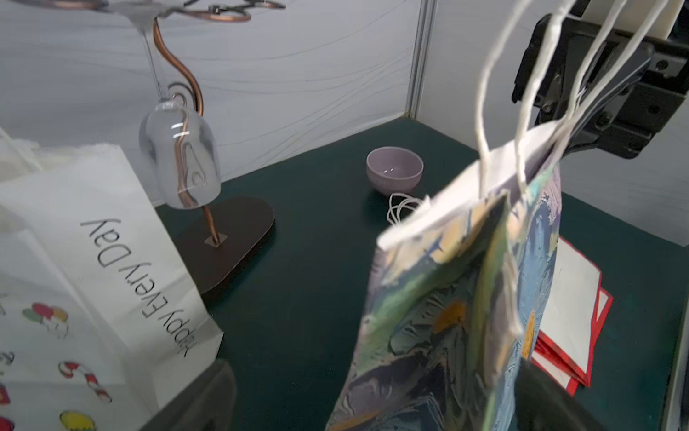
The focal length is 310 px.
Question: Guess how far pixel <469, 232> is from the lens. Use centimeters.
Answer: Close to 9.4 cm.

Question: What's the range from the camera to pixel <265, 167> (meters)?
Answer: I'd estimate 0.683 m.

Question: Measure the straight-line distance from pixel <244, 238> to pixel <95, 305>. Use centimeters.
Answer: My estimate is 25.1 cm.

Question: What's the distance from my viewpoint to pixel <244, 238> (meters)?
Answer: The depth is 0.504 m.

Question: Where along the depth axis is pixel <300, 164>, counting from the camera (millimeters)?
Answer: The camera is 699 mm from pixel <300, 164>.

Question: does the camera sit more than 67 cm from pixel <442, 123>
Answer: Yes

